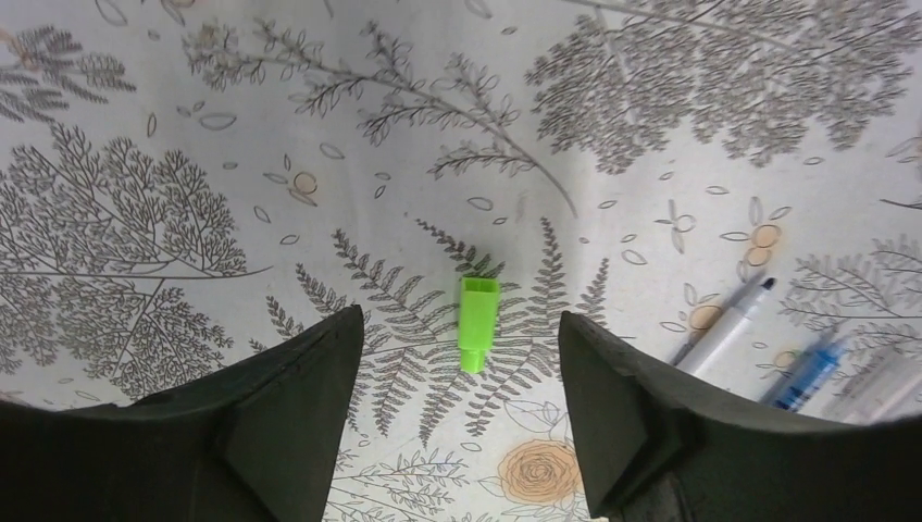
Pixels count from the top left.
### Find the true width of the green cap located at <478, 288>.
about 13 mm

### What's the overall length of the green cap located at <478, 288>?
about 37 mm

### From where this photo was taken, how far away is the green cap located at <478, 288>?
about 167 mm

